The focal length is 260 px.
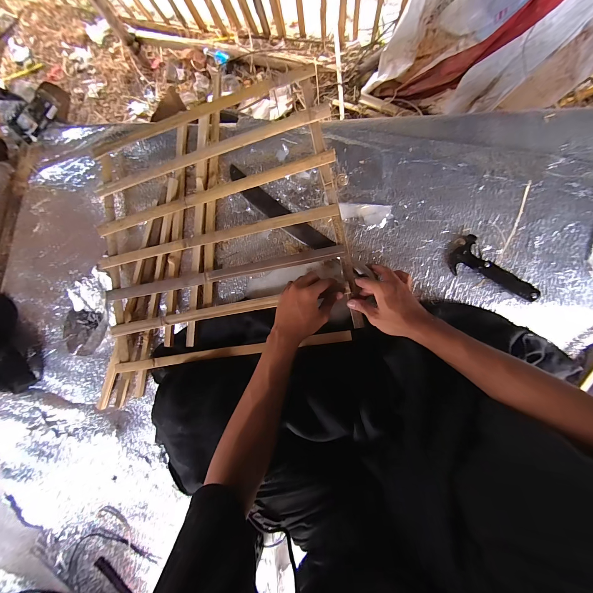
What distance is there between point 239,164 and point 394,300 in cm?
43.2

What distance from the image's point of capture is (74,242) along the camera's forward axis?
2.125 feet

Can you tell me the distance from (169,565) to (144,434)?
0.45 meters

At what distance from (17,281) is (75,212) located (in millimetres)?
253

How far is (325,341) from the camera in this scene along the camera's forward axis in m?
0.51

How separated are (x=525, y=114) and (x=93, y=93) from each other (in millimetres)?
2059

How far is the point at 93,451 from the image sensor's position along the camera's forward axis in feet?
2.09

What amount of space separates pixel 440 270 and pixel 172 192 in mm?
580

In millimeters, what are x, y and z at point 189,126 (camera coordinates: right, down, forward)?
(-235, -376, 566)

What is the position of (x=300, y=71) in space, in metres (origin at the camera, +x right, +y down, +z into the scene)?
(0.009, -0.443, 0.506)

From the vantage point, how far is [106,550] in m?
0.64

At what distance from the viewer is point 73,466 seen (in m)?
0.64

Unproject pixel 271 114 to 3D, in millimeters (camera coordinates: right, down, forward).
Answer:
(-118, -864, 1216)

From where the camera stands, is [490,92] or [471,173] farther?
[490,92]

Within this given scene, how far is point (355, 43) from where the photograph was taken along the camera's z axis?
114.9cm

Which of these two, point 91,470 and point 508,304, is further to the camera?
point 91,470

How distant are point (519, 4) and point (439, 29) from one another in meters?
0.23

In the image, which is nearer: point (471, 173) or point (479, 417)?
point (479, 417)

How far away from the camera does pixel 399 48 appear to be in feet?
2.85

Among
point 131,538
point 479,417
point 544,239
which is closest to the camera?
point 479,417

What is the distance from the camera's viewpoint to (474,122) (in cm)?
52.0

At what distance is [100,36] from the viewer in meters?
1.48

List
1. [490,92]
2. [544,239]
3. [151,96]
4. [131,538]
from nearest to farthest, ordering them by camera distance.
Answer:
[544,239] < [131,538] < [490,92] < [151,96]
